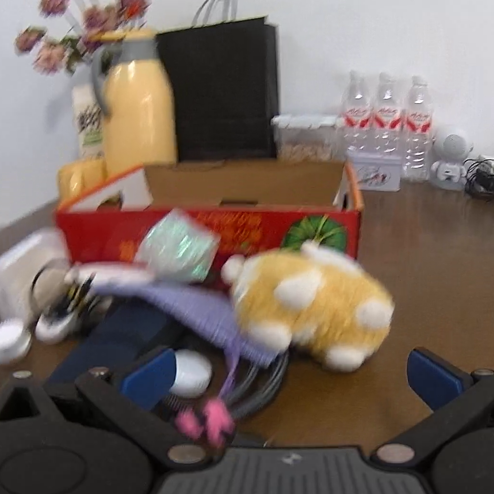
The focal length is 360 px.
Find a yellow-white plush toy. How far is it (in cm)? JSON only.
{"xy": [312, 299], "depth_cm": 19.4}
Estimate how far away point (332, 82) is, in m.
0.675
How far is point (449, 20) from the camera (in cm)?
56.6
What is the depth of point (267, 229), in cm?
31.0
